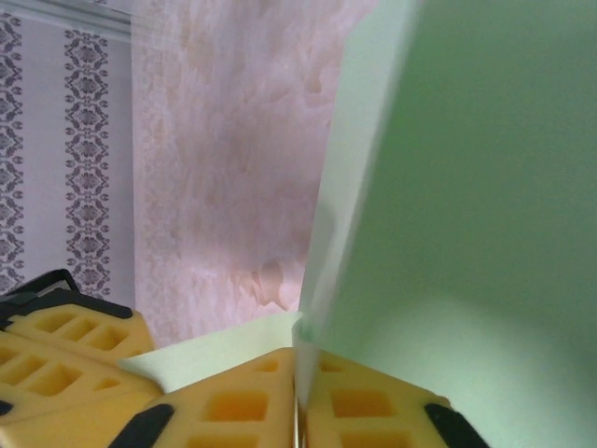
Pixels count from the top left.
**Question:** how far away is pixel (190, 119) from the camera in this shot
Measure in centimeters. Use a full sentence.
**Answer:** Pixel (190, 119) is at a depth of 34.1 centimeters.

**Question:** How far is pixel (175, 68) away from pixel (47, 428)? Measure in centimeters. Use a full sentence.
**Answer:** The direct distance between pixel (175, 68) and pixel (47, 428) works out to 37.2 centimeters.

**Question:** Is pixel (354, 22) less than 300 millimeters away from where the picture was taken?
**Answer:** yes

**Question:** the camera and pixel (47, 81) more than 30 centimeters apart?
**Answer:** yes

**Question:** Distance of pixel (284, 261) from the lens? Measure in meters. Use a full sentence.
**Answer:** From where the picture was taken, pixel (284, 261) is about 0.196 meters away.

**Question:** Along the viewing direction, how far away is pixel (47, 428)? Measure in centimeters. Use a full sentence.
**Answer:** The distance from the camera to pixel (47, 428) is 9.1 centimeters.

